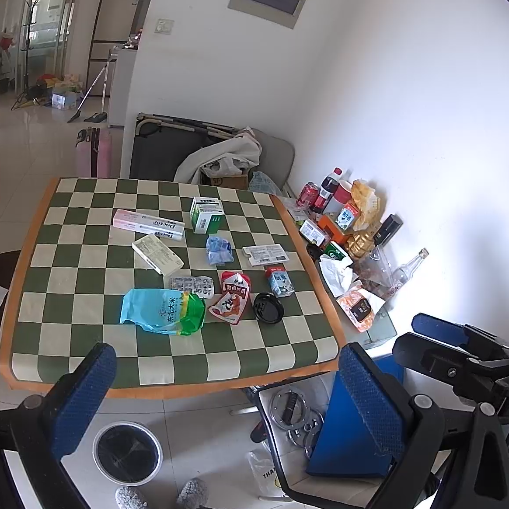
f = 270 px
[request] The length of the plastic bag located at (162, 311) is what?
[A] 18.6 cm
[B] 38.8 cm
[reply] [A]
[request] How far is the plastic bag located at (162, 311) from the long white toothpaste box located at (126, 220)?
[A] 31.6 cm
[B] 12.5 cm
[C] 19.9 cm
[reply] [A]
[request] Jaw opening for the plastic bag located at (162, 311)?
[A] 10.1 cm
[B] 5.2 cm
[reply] [A]
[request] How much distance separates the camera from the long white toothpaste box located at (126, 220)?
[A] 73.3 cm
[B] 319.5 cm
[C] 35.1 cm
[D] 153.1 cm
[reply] [A]
